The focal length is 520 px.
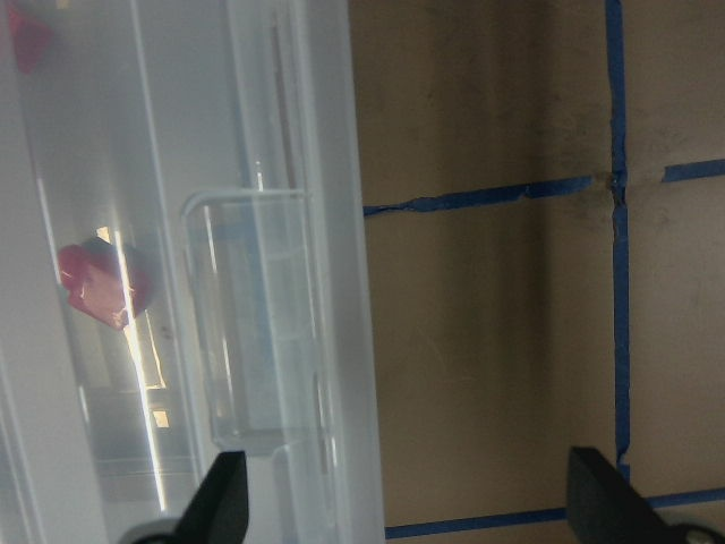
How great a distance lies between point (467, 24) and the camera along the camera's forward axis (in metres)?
0.316

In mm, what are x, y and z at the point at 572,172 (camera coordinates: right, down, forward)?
(130, -61, 335)

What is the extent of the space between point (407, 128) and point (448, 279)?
0.101 m

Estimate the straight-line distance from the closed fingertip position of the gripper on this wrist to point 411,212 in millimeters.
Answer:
205

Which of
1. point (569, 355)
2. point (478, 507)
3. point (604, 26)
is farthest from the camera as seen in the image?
point (478, 507)

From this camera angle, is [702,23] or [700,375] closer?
[702,23]

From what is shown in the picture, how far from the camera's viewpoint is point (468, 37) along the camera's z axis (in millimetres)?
317

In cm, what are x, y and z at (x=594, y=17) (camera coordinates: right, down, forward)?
(13.6, -15.1, 31.5)

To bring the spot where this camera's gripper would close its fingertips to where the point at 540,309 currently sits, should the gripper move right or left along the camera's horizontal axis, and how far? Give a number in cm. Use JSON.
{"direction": "right", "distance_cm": 10.5}

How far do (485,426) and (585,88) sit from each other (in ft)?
0.769

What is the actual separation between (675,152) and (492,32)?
14.0 centimetres

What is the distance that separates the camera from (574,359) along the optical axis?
1.188ft

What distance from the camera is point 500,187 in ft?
1.103

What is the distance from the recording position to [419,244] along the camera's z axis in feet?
1.128

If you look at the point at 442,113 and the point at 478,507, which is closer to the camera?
the point at 442,113

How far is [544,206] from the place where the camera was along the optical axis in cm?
33.9

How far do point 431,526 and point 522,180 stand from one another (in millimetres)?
259

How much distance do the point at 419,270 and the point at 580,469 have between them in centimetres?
21.8

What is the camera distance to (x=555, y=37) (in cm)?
31.7

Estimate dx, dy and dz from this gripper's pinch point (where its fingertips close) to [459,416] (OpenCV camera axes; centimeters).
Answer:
(5.3, 4.5, 21.0)

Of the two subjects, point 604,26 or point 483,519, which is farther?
point 483,519

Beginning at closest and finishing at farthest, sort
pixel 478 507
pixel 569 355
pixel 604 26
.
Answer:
pixel 604 26 → pixel 569 355 → pixel 478 507

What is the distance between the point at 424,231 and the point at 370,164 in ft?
0.181

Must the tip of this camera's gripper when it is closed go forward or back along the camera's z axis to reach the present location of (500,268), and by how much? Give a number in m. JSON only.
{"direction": "forward", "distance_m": 0.188}

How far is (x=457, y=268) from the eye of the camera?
0.347 metres

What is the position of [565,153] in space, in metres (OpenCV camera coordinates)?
(0.125, -0.073, 0.332)

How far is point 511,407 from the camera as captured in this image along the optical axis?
1.211ft
